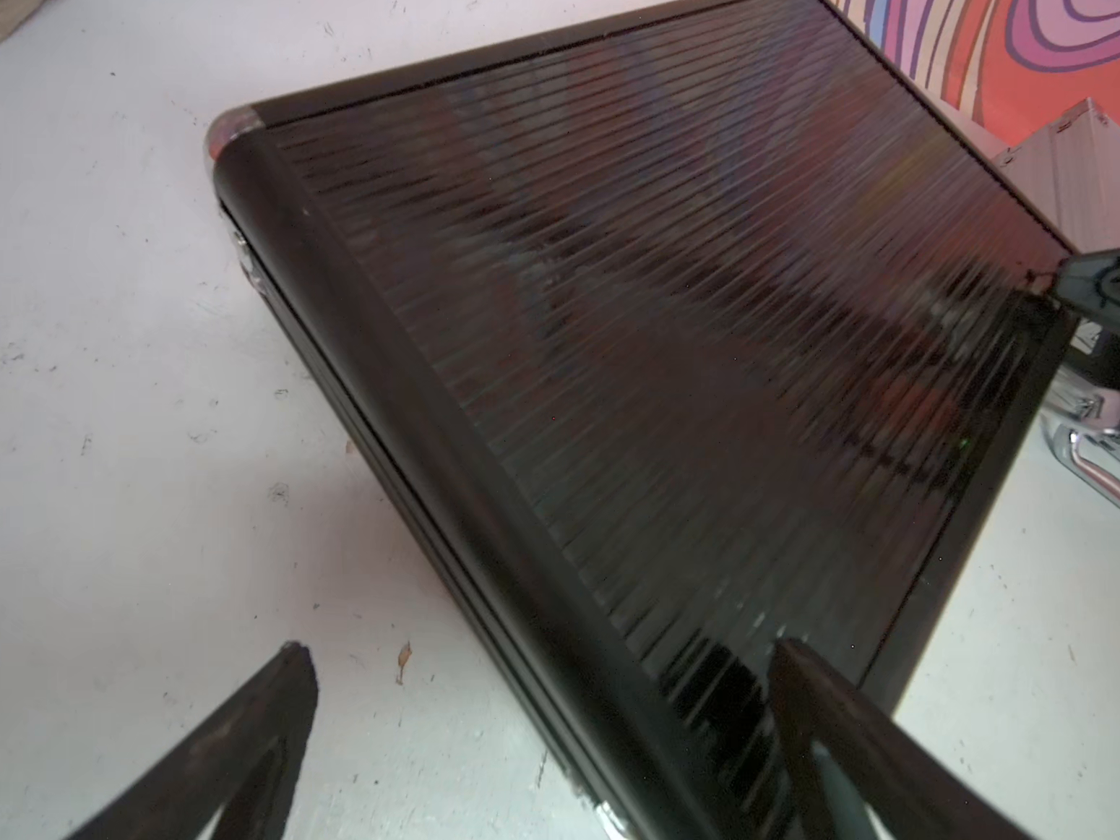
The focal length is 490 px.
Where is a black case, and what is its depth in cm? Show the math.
Position in the image: (663, 350)
Edges: (518, 39), (917, 664)
Size in pixels = sqrt((917 - 518)^2 + (664 - 39)^2) = 742 px
Real size ≈ 20.1 cm
Distance = focal length * real size / size in pixels = 490 * 20.1 / 742 = 13.3 cm
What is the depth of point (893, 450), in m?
0.141
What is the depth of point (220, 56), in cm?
19.1
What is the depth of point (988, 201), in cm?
22.1
